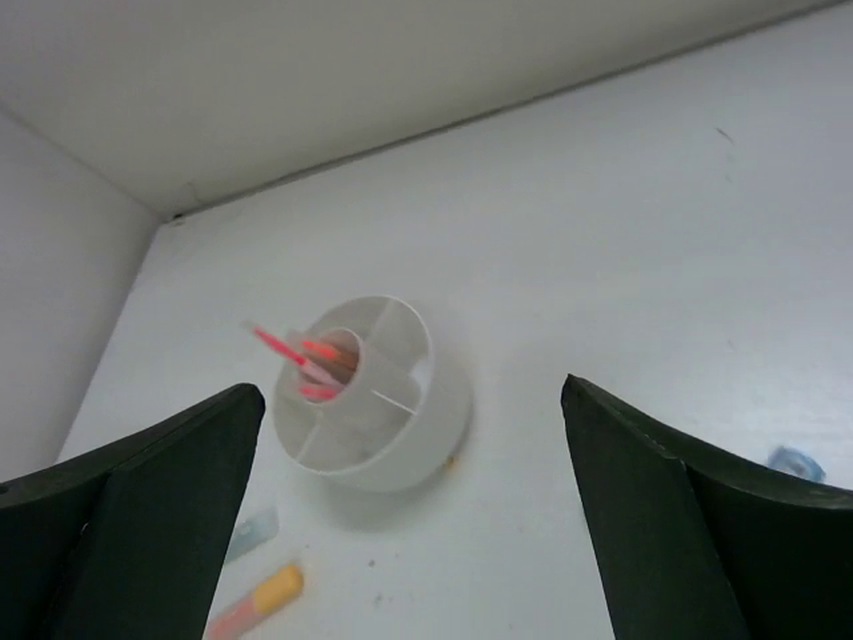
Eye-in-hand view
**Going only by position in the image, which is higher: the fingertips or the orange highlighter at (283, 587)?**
the fingertips

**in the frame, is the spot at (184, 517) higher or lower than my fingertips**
lower

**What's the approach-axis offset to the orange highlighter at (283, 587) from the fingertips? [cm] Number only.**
3.0

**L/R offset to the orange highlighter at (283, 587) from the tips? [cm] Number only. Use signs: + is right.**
-11.6

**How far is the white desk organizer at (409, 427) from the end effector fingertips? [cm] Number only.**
21.3

